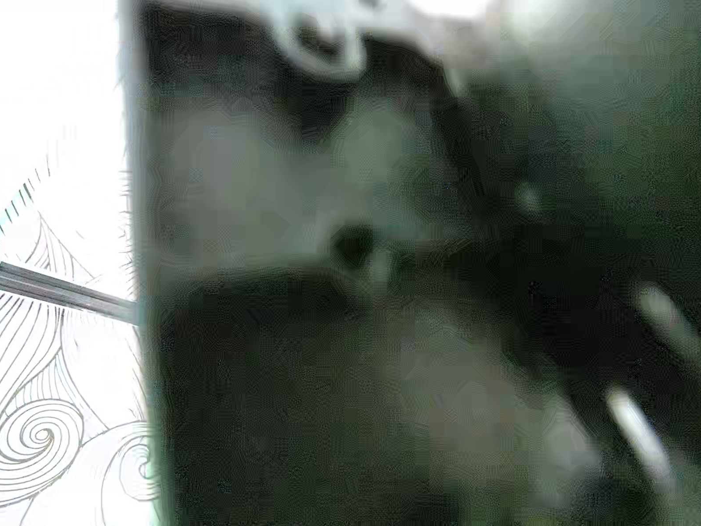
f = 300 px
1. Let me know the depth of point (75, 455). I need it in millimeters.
approx. 393 millimeters
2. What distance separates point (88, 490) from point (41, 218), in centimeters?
approx. 35.7 centimeters
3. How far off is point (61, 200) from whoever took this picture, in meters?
approx. 0.434 meters
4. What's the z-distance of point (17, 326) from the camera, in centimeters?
approx. 42.4 centimeters
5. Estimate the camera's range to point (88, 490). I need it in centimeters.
approx. 38.3 centimeters
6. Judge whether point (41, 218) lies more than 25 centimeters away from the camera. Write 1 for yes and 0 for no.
1
